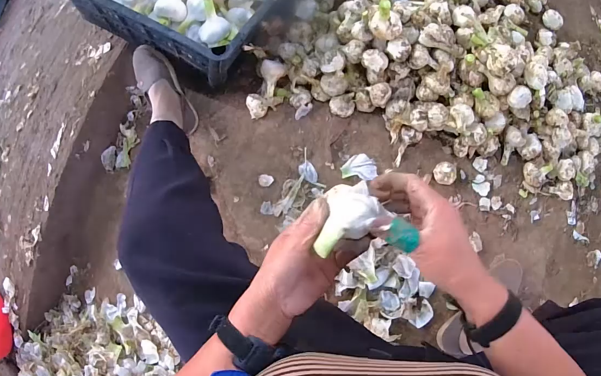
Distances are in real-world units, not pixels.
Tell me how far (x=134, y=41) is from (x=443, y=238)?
758 millimetres

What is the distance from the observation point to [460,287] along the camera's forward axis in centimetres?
25.8

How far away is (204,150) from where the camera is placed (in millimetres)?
714

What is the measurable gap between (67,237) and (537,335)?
962 mm

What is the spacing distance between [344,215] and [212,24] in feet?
1.422

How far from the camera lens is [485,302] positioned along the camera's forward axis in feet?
0.822

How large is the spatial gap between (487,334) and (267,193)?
0.500m

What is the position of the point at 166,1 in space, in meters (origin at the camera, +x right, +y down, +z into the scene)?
(-0.235, -0.337, 0.491)

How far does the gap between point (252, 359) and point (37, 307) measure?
807 millimetres

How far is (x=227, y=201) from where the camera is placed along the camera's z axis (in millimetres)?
694

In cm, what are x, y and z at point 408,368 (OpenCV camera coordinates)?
(8.8, 14.5, 23.3)

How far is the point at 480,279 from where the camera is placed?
256 millimetres

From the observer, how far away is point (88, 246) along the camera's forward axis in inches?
29.30

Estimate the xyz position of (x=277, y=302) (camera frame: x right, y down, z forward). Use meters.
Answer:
(-0.022, 0.108, 0.303)

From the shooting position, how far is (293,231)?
313 millimetres

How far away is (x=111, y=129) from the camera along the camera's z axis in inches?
29.14

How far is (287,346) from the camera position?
0.321 metres
